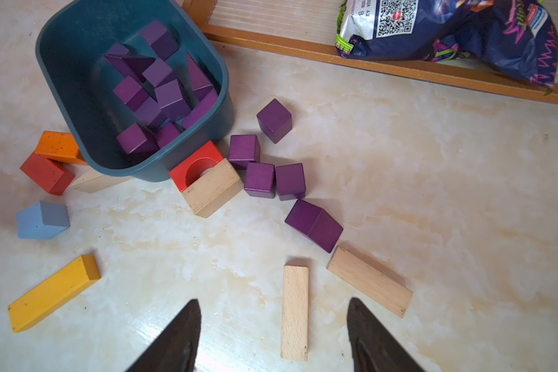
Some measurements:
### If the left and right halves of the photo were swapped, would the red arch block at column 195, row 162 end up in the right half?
yes

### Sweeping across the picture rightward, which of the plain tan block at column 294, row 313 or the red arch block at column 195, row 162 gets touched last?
the plain tan block

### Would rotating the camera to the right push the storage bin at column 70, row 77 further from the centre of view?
yes

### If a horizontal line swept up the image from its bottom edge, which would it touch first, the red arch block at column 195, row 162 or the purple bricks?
the purple bricks

